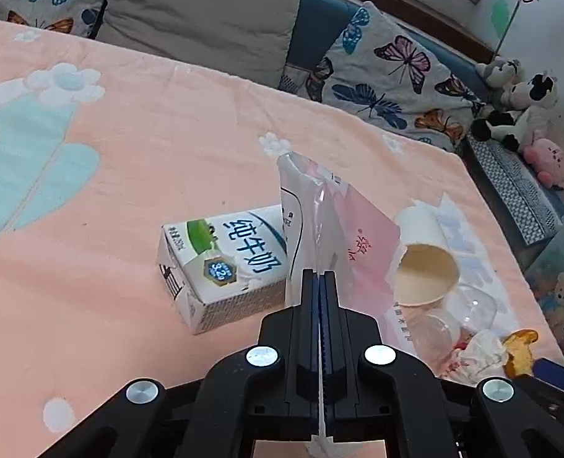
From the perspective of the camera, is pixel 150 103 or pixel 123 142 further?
pixel 150 103

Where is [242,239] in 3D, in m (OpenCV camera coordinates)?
(-0.027, 0.007, 0.262)

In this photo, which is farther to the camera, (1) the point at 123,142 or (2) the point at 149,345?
(1) the point at 123,142

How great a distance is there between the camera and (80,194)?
28.3 cm

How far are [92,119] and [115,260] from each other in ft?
0.563

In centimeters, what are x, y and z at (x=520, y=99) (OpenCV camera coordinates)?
(88.5, -46.4, 115.3)

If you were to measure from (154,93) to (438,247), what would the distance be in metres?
0.348

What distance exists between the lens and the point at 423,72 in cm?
112.5

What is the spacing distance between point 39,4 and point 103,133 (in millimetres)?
892

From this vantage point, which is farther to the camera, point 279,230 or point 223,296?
point 279,230

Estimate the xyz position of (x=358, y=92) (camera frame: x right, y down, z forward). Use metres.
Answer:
(0.238, -0.425, 1.124)

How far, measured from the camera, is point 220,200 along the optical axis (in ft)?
1.115

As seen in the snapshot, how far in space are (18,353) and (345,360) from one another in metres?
0.211

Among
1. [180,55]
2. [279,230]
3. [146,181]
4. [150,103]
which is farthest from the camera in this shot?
[180,55]

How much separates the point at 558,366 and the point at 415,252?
174 mm

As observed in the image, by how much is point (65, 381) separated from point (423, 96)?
1.246 meters

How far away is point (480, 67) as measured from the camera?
125.9 centimetres

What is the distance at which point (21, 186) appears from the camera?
0.261 metres

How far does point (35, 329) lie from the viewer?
0.200 m

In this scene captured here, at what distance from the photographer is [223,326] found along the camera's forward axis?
258mm

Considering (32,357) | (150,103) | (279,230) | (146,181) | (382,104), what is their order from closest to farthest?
1. (32,357)
2. (279,230)
3. (146,181)
4. (150,103)
5. (382,104)

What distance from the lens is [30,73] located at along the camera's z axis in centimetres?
34.4

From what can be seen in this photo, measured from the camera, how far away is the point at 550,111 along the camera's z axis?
1137 mm
